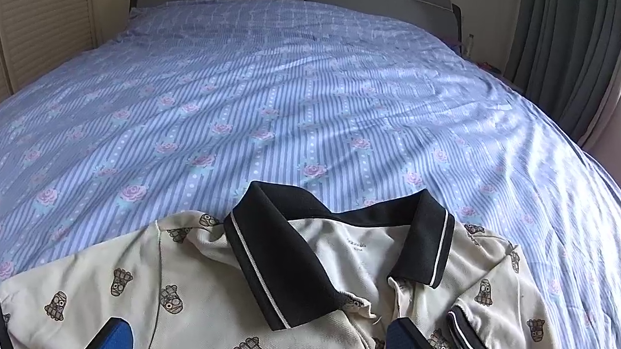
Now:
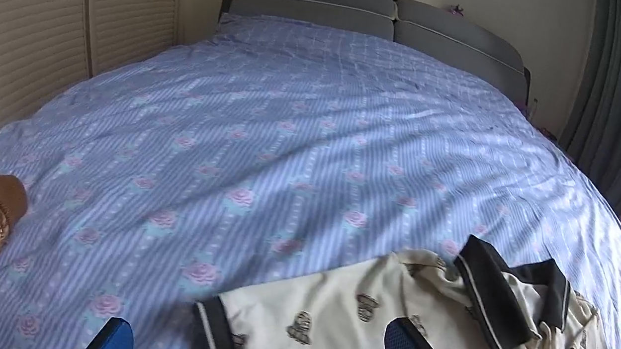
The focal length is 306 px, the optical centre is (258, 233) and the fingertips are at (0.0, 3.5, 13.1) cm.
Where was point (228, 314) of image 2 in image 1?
[0, 299]
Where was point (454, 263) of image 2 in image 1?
[224, 220]
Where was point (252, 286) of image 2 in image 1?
[20, 274]
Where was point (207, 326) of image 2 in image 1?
out of view
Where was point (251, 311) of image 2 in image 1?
[17, 295]
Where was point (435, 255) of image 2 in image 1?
[200, 216]
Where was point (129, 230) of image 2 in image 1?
out of view
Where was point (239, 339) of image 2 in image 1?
[6, 318]
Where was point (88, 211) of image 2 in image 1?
out of view
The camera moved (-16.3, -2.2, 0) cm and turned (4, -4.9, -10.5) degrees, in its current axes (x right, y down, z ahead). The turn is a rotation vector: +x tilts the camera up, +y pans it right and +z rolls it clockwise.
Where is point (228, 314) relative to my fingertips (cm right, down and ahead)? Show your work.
Same point in image 1: (0, 299)
Lens distortion: too large to triangulate
Depth by eye ≈ 17.4 cm
Right of the camera = (x - centre x) × depth / focal length = (228 - 258) × 17.4 / 306 = -1.7 cm
Down from the camera = (y - centre y) × depth / focal length = (314 - 233) × 17.4 / 306 = 4.6 cm
From the fingertips = (right, down, depth) - fingertips = (-1.7, 4.6, 17.4) - (0.0, 3.5, 13.1) = (-1.7, 1.1, 4.3) cm
Would closing now pinch that exact spot? no
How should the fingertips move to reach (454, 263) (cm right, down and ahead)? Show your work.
Same point in image 1: (224, 220)
Lens distortion: too large to triangulate
Depth by eye ≈ 21.1 cm
Right of the camera ≈ 16.0 cm
Down from the camera ≈ 2.4 cm
From the fingertips = (right, down, depth) - fingertips = (16.0, 2.4, 21.1) - (0.0, 3.5, 13.1) = (16.0, -1.1, 8.0) cm
Would closing now pinch that exact spot? no
